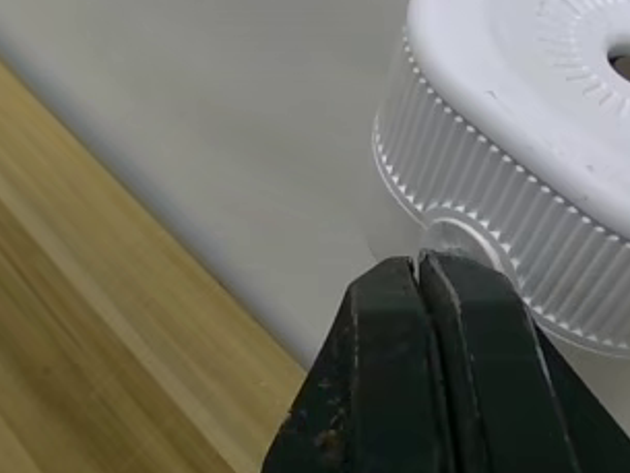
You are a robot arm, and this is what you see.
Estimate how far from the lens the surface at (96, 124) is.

17 in

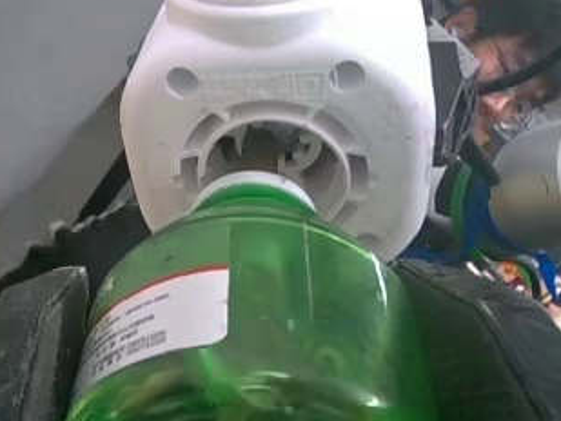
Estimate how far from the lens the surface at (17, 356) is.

3 in

